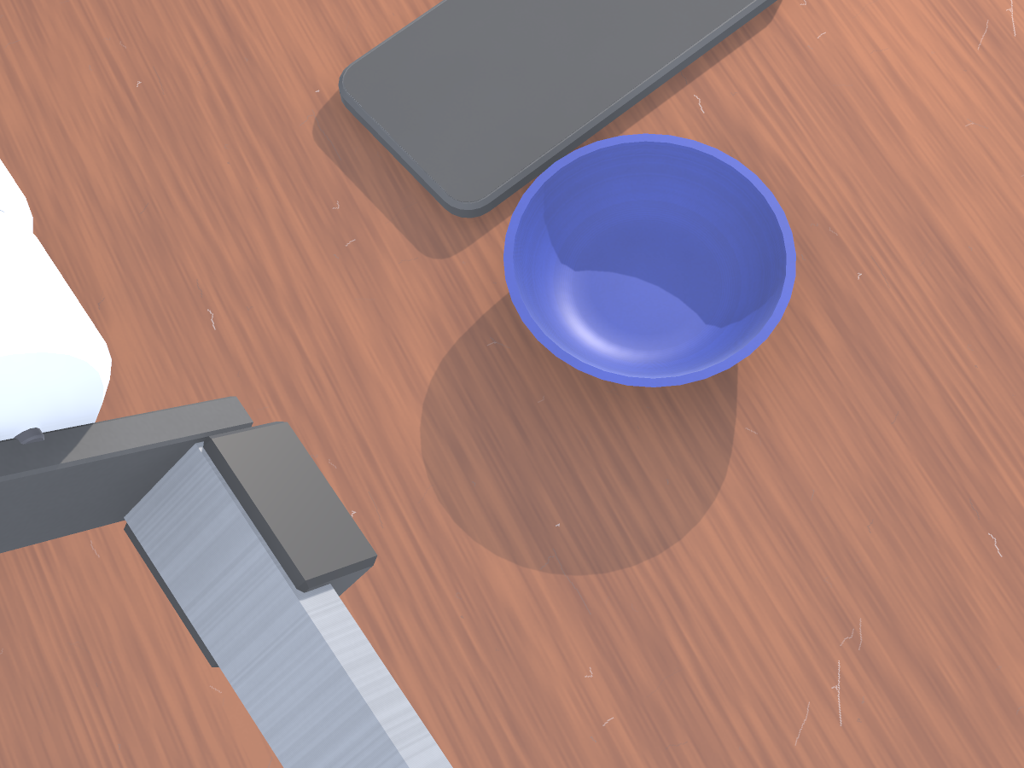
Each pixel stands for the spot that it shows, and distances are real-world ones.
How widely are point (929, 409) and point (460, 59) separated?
197 mm

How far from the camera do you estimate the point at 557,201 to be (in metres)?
0.56

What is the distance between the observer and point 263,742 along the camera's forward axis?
0.50 meters

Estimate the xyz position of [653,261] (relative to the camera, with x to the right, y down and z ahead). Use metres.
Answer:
(0.046, -0.040, 0.565)

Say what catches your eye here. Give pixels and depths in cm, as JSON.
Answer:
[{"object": "bowl", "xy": [649, 260], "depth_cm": 56.5}]

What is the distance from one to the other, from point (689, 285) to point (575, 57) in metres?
0.09

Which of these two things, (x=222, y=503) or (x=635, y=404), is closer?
(x=222, y=503)

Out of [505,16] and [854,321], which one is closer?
[854,321]

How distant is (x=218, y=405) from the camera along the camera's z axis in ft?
0.88

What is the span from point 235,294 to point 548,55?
135 millimetres

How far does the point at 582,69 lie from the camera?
594 millimetres

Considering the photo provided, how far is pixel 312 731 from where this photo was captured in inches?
10.11

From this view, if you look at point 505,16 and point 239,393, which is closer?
point 239,393

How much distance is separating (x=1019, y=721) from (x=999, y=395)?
0.10 meters

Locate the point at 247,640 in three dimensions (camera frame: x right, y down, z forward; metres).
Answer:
(-0.039, 0.038, 0.261)

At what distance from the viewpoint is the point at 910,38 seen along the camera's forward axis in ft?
1.99

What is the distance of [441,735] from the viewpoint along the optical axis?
50.3cm

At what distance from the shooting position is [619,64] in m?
0.59
